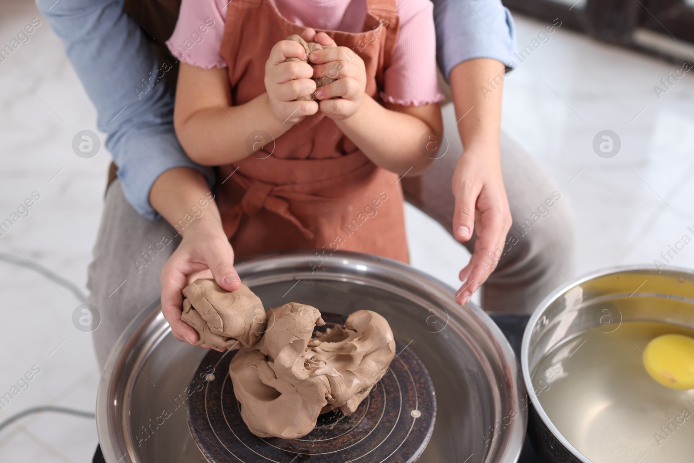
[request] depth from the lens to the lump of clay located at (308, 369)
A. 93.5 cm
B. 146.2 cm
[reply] A.
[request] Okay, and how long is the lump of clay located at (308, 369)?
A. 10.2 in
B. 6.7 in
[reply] B.
